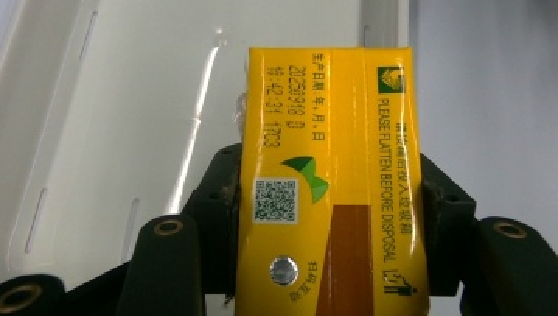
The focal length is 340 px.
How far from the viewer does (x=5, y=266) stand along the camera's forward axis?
0.18 m

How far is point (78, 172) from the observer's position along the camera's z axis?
0.643ft

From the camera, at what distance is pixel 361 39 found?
0.649 feet

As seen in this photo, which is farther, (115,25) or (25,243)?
(115,25)

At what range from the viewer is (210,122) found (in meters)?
0.20

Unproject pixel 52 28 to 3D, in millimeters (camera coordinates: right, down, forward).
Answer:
(-133, -76, 199)

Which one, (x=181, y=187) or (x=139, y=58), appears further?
(x=139, y=58)

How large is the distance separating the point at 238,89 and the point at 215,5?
0.06 metres

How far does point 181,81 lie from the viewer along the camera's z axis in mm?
203

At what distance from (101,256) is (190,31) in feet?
0.46

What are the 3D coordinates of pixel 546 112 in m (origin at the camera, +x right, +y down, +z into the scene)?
(0.148, -0.025, 0.180)

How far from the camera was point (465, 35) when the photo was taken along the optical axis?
0.19 m

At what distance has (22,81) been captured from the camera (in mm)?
185

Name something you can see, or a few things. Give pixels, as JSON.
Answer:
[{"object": "yellow rectangular cardboard drink carton", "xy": [331, 196]}]

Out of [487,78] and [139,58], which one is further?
[139,58]

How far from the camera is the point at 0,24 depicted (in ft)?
0.74

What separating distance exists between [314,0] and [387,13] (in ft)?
0.17

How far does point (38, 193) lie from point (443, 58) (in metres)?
0.25
